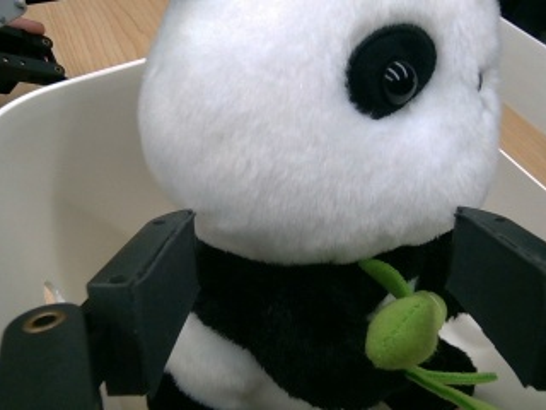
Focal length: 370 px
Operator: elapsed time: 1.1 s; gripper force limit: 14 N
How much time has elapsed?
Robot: 1.1 s
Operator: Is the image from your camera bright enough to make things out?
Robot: Yes, the scene is evenly and brightly lit.
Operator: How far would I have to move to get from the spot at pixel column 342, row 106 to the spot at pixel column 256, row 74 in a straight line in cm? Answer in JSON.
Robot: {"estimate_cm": 2.1}
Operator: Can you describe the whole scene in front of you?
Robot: A black and white stuffed panda fills most of the view, sitting inside a white bin with a green plush sprig at its chest. Two dark gripper jaws reach in from the left and right. Beyond the rim of the bin there is a light wood surface, with some black equipment at the upper left.
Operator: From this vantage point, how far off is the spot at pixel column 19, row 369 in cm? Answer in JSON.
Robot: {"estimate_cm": 5.3}
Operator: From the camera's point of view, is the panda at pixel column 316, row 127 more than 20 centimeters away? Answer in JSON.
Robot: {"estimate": false}
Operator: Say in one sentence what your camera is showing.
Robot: A plush panda with a green bamboo-like sprig sits in a white container between the dark jaws of a gripper.
